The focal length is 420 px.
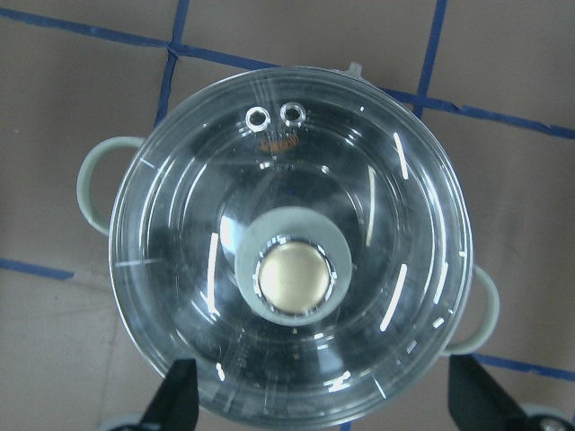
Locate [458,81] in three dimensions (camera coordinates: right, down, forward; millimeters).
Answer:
(163, -130, 403)

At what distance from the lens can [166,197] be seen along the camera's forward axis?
0.290 m

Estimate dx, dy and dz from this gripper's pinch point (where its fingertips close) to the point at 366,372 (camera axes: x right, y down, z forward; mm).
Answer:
(43, 54, 136)

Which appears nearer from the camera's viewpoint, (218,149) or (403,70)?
(218,149)

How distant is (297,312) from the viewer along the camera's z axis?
0.722 feet

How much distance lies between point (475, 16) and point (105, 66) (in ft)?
1.172

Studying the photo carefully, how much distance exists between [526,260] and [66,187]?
46.2 centimetres

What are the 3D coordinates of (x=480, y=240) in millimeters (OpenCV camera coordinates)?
(190, 24, 415)

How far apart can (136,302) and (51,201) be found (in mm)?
195

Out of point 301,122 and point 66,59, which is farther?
point 66,59

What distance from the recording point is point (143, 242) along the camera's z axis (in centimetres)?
28.4

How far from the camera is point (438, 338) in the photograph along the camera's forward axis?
0.283 m

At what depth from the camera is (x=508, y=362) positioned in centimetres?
42.6

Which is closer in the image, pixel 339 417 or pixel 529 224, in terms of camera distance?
pixel 339 417

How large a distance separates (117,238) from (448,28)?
0.352m

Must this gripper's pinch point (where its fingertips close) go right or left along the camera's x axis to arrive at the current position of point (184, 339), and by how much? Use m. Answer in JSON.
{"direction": "left", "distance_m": 0.087}

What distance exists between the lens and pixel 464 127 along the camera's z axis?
15.99 inches

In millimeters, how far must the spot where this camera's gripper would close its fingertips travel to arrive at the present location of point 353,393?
151

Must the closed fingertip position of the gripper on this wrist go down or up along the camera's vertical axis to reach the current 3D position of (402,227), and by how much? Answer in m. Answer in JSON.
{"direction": "up", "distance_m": 0.049}

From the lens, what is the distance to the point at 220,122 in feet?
0.928

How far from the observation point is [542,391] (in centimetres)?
42.8

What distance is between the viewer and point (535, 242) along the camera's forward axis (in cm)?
41.6

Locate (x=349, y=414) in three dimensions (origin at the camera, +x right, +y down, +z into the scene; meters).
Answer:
(0.041, 0.136, 0.285)

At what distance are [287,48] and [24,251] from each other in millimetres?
326

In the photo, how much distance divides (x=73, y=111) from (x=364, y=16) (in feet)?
0.963
